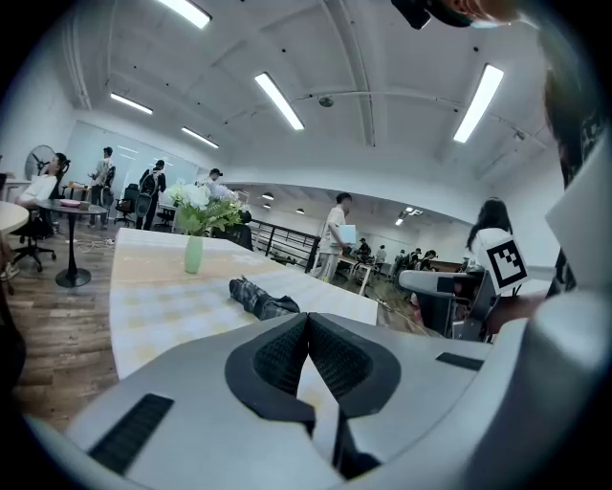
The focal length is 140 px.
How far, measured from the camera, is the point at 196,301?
0.328 metres

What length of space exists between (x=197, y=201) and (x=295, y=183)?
4196 mm

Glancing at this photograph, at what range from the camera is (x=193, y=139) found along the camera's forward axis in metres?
3.854

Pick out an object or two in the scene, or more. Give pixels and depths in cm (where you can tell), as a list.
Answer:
- umbrella (260, 299): 36.5 cm
- table (153, 307)

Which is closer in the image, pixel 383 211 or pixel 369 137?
pixel 369 137

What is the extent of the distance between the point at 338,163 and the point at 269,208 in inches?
158.38

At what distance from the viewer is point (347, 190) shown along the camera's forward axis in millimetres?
3571

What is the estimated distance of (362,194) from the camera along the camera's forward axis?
3.418 m

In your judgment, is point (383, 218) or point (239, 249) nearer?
point (239, 249)

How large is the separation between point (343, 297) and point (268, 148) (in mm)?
5674

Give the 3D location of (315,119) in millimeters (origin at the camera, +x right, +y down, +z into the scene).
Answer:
(209, -3211, 3040)

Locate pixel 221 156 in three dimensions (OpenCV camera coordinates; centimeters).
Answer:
(-368.1, -376.0, 513.4)

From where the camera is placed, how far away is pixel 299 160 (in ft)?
13.610

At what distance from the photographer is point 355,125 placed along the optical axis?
9.538ft

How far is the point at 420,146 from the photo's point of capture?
2.653 meters

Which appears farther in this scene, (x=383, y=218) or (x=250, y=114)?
(x=383, y=218)

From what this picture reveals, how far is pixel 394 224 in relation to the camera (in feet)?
18.027

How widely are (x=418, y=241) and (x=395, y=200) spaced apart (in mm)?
3315
